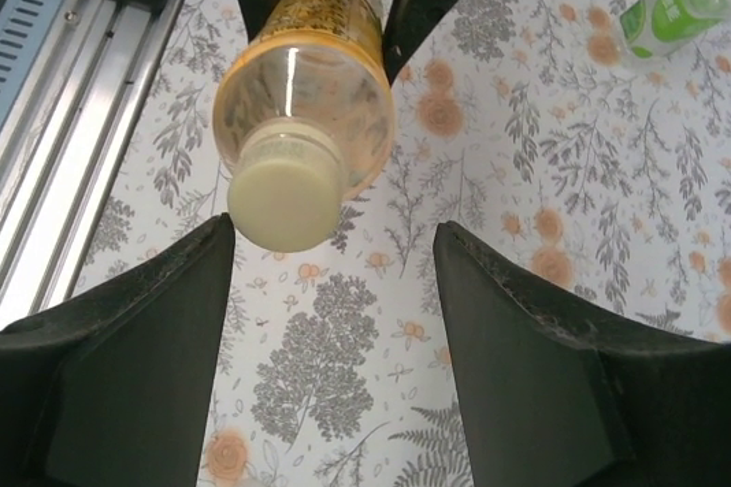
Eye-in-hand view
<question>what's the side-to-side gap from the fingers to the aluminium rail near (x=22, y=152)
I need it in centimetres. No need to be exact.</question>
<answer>24 cm left, more or less.</answer>
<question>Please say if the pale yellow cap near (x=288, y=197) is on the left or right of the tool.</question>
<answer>Left, judging by the image.</answer>
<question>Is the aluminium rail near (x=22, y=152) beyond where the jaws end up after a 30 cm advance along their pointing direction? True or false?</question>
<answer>False.</answer>
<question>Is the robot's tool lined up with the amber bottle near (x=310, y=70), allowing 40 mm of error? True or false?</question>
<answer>True.</answer>
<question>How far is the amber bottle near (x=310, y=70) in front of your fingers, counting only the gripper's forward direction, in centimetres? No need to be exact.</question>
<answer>5 cm forward.</answer>
